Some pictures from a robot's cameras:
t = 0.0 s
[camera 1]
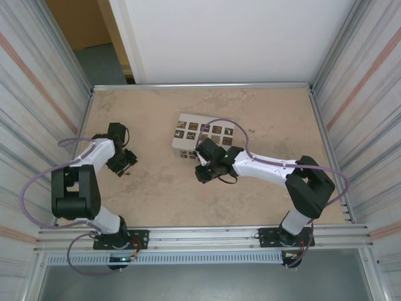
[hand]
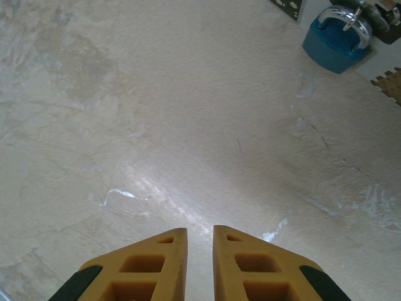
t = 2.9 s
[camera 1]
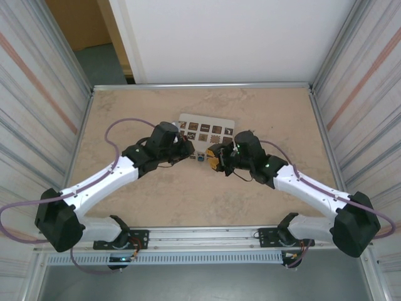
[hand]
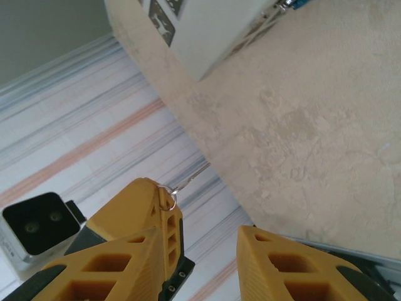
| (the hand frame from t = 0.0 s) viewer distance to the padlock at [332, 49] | 101 mm |
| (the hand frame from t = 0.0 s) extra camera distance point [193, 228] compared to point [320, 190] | 22 mm |
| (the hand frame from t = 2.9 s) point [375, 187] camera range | 253 mm |
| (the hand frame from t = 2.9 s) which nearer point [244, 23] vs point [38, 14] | point [244, 23] |
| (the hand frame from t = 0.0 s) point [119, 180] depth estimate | 171 mm |
